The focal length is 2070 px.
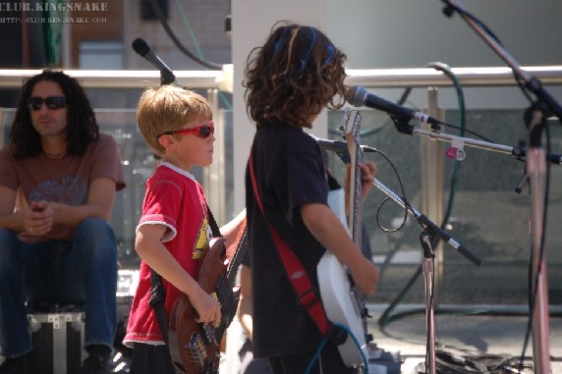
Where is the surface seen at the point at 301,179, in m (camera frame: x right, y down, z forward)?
(0.05, -0.02, 5.30)

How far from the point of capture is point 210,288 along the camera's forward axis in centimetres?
669

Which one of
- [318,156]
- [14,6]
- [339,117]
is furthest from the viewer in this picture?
[14,6]

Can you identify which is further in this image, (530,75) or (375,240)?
(375,240)

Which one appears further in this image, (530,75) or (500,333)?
(500,333)

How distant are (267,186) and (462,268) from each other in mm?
6049

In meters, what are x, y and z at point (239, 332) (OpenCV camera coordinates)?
(-0.19, 0.66, 9.39)

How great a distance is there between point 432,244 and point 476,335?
3.52 meters

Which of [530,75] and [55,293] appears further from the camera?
[55,293]

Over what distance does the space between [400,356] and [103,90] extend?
11.0ft

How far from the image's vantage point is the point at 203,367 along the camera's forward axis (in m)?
6.67

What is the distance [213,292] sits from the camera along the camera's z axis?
22.1ft

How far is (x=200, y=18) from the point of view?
30.7 m

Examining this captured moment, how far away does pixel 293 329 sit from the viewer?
5.46 metres

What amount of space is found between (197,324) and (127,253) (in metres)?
4.63

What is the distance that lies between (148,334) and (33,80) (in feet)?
10.9

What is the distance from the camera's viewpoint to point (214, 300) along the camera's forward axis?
6.63m

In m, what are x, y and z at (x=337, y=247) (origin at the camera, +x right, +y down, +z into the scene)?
(0.14, 0.16, 5.29)

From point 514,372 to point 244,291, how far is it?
7.51 feet

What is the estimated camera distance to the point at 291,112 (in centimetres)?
551

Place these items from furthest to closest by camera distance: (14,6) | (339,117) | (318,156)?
(14,6) → (339,117) → (318,156)

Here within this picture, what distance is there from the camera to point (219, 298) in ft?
22.3

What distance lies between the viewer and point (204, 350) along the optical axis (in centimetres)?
673
